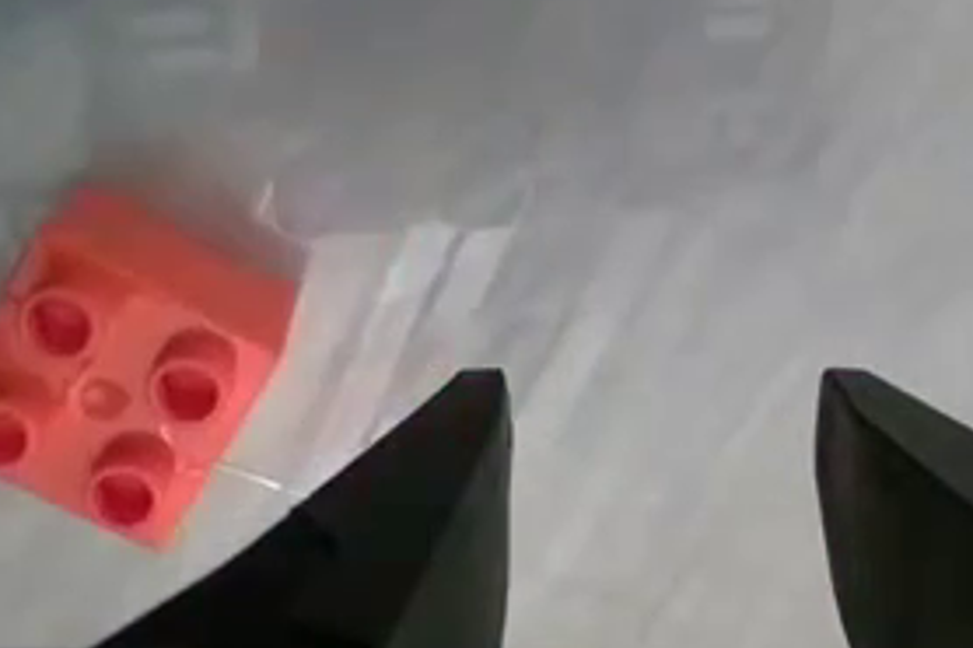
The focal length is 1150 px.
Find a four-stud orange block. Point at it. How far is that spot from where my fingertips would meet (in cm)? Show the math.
Where the fingertips would meet: pixel (645, 435), depth ≈ 10.9 cm
Four-stud orange block: pixel (124, 355), depth ≈ 14.0 cm
Forward = object depth - fingertip depth = 14.0 - 10.9 = 3.1 cm
Right of the fingertips ≈ -6.1 cm
Down from the fingertips ≈ -0.4 cm
Straight-line distance = sqrt(forward^2 + right^2 + down^2) = sqrt(3.1^2 + (-6.1)^2 + (-0.4)^2) = 6.9 cm
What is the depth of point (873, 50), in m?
0.161
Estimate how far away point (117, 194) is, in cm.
15.3
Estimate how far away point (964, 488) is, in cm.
7.8
